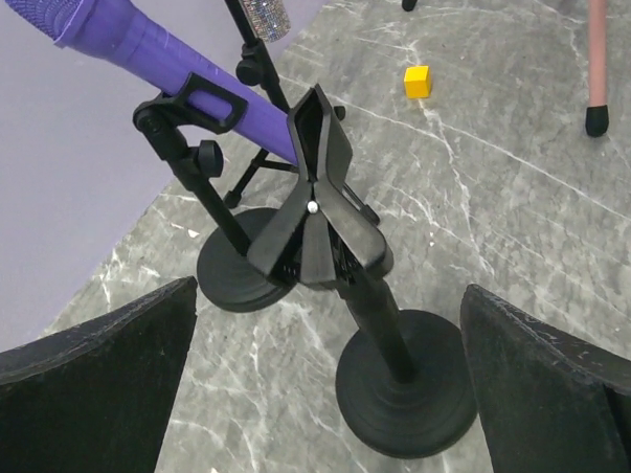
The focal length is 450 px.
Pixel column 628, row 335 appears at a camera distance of 30.4 cm.
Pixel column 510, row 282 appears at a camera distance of 35.7 cm.
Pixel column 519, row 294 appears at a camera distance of 34.8 cm.
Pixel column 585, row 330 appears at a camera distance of 31.7 cm.
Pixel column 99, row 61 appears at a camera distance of 48.3 cm.
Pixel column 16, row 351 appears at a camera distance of 9.3 cm.
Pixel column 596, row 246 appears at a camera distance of 34.9 cm.
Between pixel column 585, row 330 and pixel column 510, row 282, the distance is 6.5 cm.
